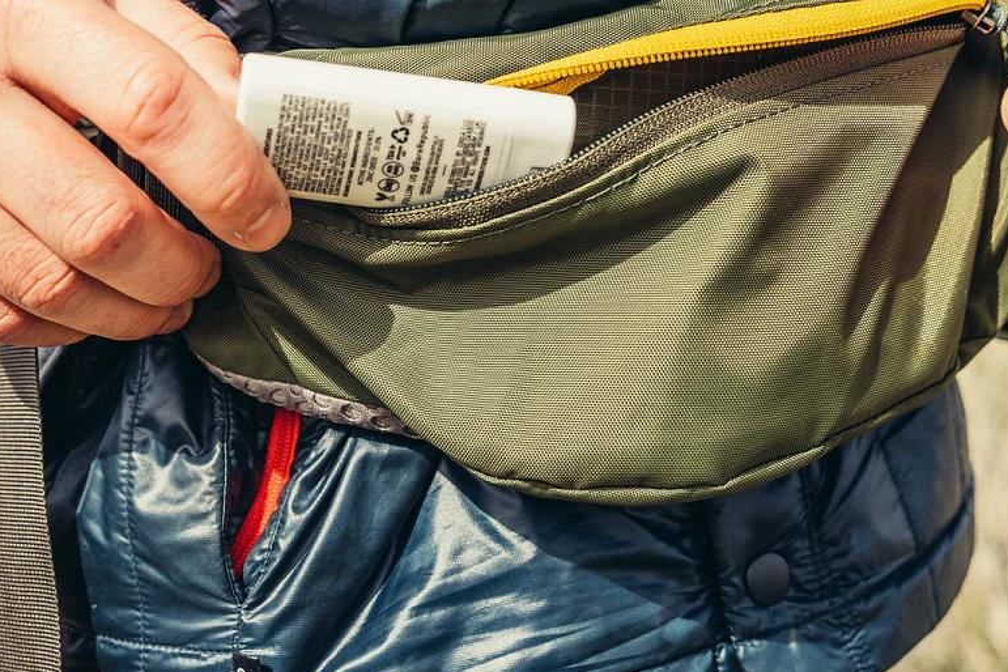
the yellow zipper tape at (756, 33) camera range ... 0.614 meters
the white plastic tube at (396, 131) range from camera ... 0.604 meters
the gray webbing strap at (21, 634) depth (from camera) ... 0.681 meters
